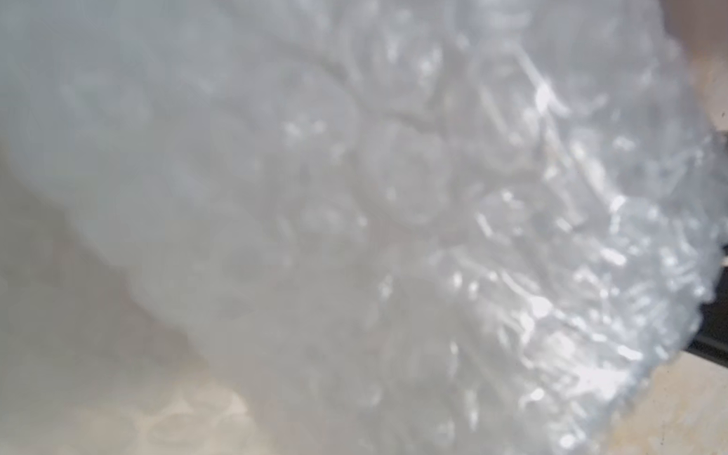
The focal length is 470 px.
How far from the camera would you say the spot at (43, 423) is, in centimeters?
11.9 cm

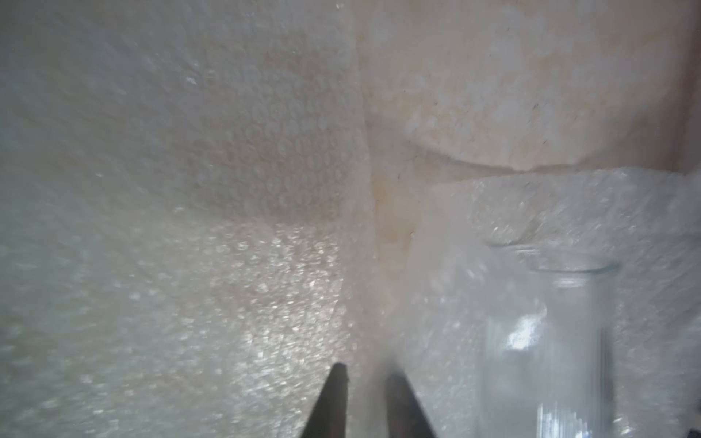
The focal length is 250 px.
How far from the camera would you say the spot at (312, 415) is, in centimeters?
6.9 cm

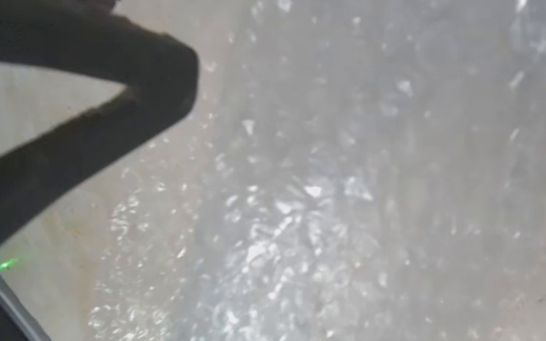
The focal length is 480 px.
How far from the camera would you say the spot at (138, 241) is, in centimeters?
27.8 cm

